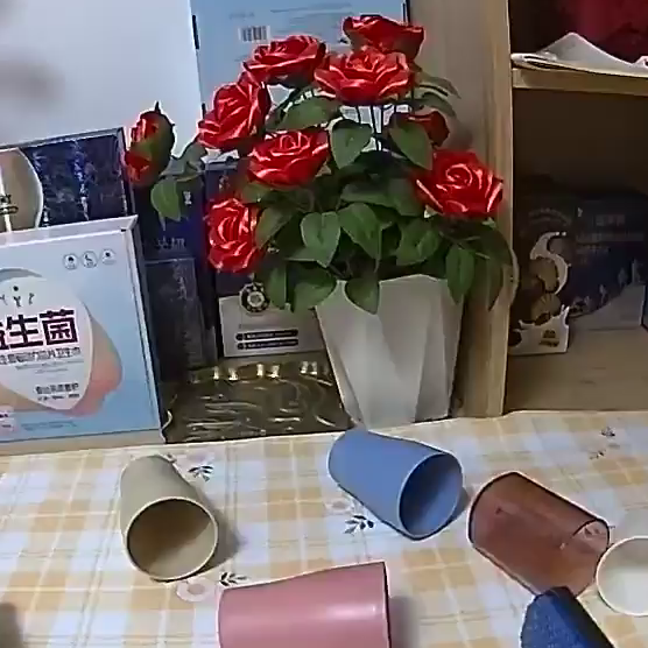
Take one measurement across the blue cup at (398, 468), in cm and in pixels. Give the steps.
True size ≈ 6.6 cm
Opposite edges: (380, 519), (408, 440)
Size in the image = √((408 − 380)² + (519 − 440)²) = 84 px
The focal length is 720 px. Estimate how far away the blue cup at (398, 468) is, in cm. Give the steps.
Depth = focal length × true size ÷ size in the image = 720 × 6.6 ÷ 84 = 56.6 cm
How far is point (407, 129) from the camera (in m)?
0.547
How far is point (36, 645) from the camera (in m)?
0.489
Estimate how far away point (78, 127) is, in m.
0.961
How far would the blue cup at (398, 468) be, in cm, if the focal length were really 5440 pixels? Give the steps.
Depth = focal length × true size ÷ size in the image = 5440 × 6.6 ÷ 84 = 427.4 cm
